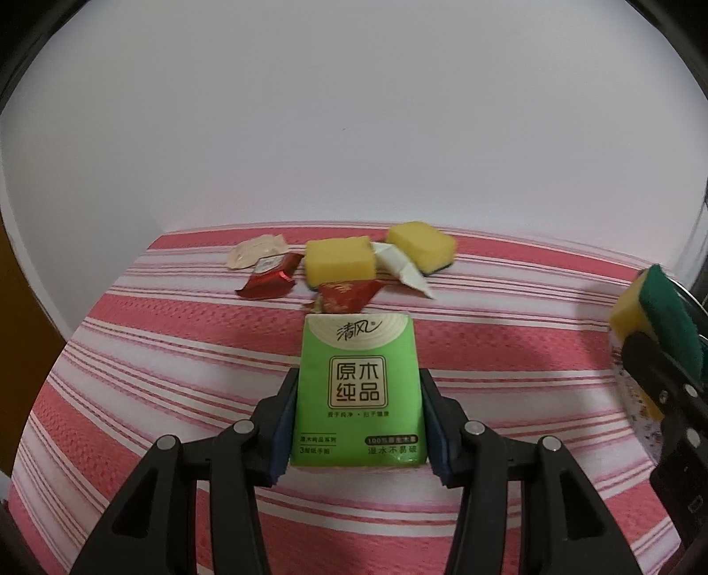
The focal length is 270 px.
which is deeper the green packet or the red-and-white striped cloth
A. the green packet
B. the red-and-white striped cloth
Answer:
B. the red-and-white striped cloth
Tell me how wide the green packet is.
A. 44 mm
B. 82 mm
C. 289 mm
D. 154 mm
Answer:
A. 44 mm
